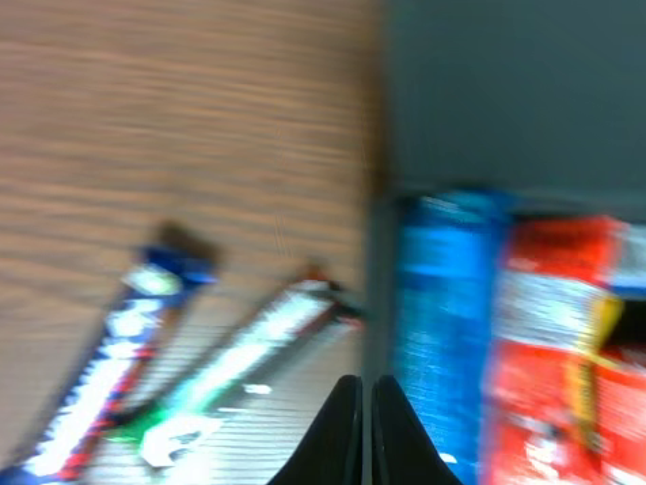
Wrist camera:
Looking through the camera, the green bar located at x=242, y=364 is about 8.8 inches away.
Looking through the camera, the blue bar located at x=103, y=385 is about 8.7 inches away.
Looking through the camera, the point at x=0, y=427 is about 9.4 inches away.
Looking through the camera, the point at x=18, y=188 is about 9.4 inches away.
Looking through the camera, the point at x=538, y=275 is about 7.6 inches away.
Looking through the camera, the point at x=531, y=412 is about 7.3 inches away.
